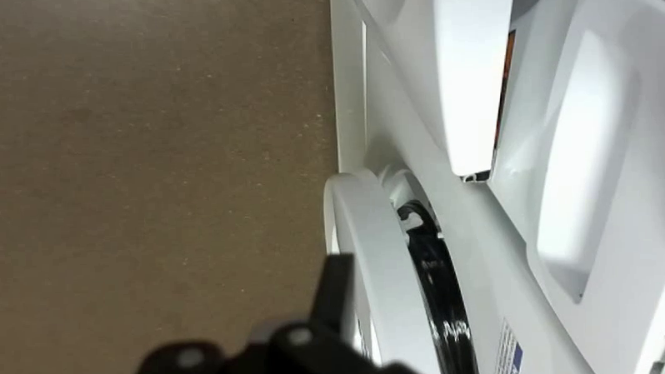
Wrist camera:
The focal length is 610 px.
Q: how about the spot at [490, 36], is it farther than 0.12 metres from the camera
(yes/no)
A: Yes
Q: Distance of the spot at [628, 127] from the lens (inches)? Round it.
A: About 8 inches.
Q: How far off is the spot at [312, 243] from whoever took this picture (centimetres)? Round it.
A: Roughly 124 centimetres.
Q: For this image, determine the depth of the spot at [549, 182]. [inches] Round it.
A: It's roughly 10 inches from the lens.
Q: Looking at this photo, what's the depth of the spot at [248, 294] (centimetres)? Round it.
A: That's 128 centimetres.
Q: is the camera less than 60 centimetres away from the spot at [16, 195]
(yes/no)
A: No
